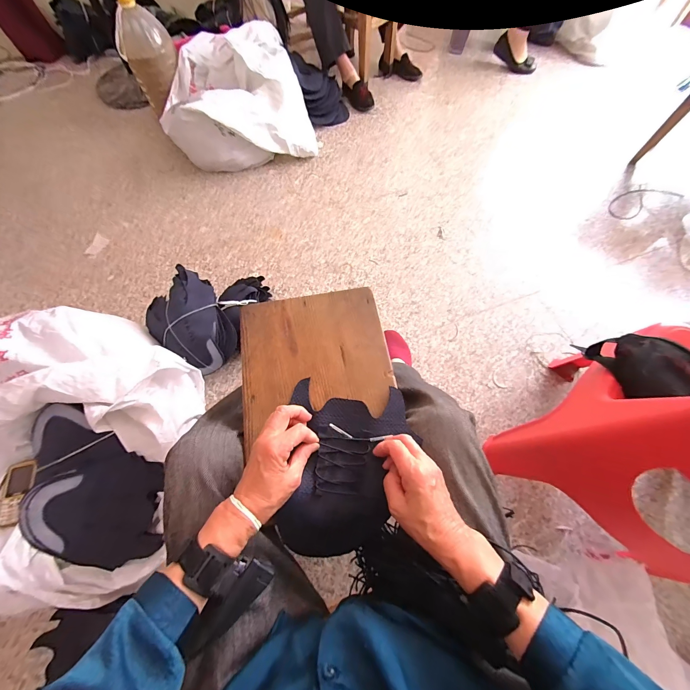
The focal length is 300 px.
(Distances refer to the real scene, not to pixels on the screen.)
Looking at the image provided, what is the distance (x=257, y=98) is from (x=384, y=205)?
0.612 m

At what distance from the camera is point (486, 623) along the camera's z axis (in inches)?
11.28

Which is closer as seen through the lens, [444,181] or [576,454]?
[576,454]

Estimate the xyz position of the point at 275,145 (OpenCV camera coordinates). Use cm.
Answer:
(-27.1, -78.2, 117.3)

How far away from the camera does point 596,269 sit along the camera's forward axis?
1.030 meters

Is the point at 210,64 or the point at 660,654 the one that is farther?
the point at 210,64

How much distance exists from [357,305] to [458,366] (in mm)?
514

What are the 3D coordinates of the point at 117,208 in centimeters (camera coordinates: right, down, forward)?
(-85.3, -50.9, 112.1)

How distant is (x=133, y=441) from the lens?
64.0 centimetres

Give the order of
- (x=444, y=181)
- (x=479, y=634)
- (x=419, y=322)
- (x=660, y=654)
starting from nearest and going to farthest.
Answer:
1. (x=479, y=634)
2. (x=660, y=654)
3. (x=419, y=322)
4. (x=444, y=181)

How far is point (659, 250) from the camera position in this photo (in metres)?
1.053

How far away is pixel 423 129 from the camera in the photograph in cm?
131.8

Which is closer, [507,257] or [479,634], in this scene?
[479,634]

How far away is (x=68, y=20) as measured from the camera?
56.58 inches

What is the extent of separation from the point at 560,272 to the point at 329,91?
47.04 inches

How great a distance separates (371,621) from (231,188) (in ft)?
4.400

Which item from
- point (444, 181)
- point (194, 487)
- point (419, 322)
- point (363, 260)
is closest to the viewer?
point (194, 487)

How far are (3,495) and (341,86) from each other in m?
1.827

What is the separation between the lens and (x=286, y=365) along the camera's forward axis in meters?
0.467

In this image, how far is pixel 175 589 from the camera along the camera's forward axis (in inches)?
10.88

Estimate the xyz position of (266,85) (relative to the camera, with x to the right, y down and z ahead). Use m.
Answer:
(-0.297, -0.985, 1.137)

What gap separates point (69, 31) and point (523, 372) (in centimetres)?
253.7

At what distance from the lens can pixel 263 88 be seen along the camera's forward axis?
1144 mm
